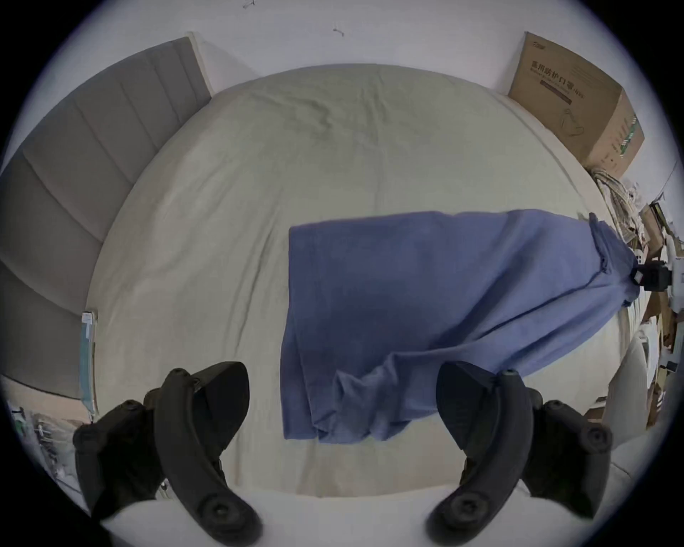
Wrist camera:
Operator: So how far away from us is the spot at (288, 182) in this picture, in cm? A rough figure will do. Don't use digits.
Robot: twenty centimetres
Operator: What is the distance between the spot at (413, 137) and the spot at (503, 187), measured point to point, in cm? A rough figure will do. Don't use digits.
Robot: fifteen centimetres
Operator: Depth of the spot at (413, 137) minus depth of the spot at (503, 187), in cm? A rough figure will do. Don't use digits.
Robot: four centimetres
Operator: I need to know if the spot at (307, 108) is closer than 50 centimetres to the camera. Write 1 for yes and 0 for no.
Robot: 1
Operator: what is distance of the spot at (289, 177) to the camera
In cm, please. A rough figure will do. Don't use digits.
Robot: twenty-one centimetres
